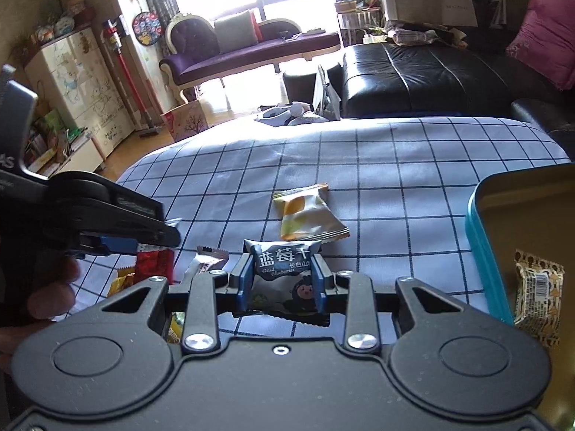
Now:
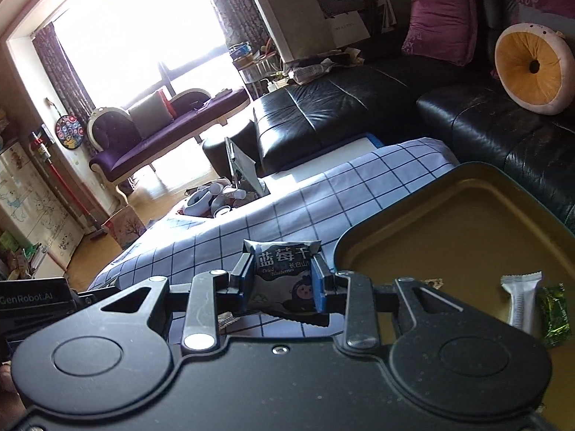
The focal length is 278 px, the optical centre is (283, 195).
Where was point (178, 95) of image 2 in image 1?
[268, 21]
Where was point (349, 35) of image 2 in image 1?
[458, 17]
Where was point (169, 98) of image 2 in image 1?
[259, 21]
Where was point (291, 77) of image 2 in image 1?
[390, 36]
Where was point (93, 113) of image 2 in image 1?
[176, 16]
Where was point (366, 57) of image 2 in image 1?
[470, 44]
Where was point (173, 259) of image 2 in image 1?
[250, 154]
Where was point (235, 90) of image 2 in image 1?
[329, 32]
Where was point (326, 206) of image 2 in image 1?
[451, 150]
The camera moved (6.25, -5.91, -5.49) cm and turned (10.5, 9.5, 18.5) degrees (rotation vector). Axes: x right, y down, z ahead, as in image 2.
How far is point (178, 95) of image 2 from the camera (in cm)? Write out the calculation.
Match in image 1: (268, 21)
Lens distortion: too large to triangulate
Depth by eye: about 249.5 cm
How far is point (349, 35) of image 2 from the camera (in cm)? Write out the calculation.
Match in image 1: (458, 17)
Lens distortion: too large to triangulate
Depth by eye: about 177.9 cm
